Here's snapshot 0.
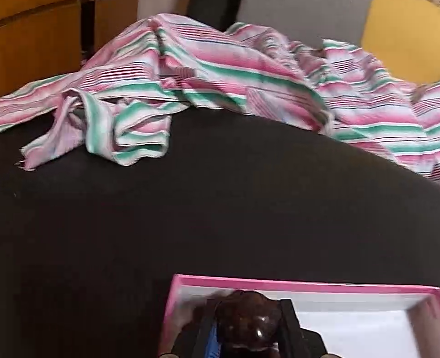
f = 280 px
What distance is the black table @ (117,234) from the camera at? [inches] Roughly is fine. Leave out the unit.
8

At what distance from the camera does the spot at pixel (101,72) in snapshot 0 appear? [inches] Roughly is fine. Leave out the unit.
15

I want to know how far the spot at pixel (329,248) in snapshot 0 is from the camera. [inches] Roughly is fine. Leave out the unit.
8

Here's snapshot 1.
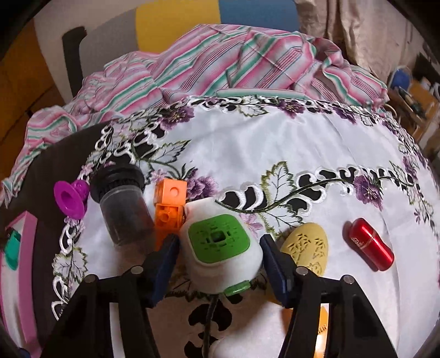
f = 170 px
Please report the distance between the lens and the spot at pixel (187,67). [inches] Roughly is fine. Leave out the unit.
16

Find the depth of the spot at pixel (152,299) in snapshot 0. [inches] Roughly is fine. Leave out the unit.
7

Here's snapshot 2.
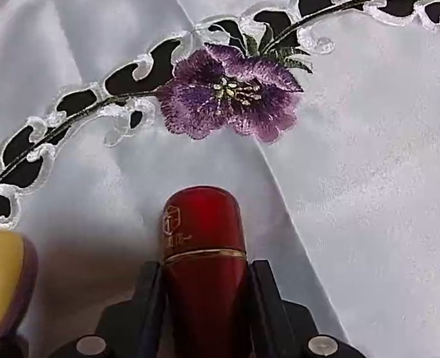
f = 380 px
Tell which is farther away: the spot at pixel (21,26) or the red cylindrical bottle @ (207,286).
spot at pixel (21,26)

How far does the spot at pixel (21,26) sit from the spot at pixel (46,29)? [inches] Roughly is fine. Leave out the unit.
1

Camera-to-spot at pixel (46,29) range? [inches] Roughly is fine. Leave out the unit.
8

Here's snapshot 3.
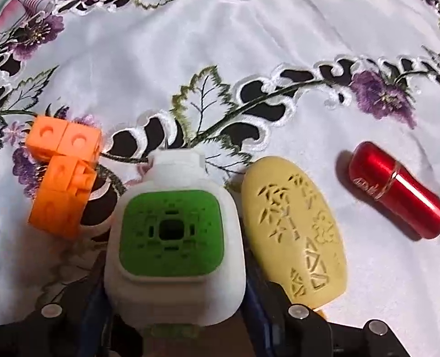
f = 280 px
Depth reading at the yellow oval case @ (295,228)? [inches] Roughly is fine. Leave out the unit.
5

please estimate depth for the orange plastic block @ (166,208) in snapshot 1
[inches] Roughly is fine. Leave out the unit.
5

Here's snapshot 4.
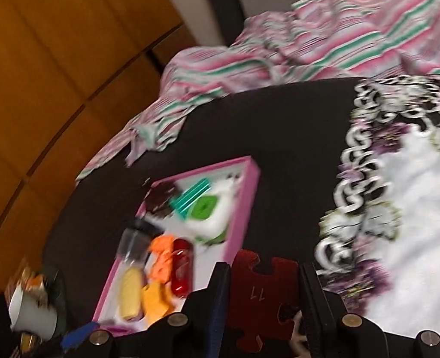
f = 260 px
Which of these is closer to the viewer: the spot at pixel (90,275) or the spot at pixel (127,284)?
spot at pixel (127,284)

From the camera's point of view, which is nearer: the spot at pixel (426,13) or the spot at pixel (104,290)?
spot at pixel (104,290)

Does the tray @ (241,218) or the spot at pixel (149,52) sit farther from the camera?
spot at pixel (149,52)

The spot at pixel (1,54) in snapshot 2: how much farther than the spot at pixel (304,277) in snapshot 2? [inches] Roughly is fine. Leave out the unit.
3

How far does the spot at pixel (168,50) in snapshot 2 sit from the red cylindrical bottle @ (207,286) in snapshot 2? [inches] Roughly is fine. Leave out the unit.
5

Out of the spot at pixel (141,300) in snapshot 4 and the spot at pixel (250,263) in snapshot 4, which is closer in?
spot at pixel (250,263) in snapshot 4

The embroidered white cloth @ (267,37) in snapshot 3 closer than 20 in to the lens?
Yes

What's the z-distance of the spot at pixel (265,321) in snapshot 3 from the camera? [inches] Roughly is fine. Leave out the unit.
3

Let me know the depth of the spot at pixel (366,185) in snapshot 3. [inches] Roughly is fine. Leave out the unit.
5

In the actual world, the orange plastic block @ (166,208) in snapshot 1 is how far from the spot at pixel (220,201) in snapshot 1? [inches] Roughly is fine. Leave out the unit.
2

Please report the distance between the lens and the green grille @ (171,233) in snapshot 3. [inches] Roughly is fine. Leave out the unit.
4

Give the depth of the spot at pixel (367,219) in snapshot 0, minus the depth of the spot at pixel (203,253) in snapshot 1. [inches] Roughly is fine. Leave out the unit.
6

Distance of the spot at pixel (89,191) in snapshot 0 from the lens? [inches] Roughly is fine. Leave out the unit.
10

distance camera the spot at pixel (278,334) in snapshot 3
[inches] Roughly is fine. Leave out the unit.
3

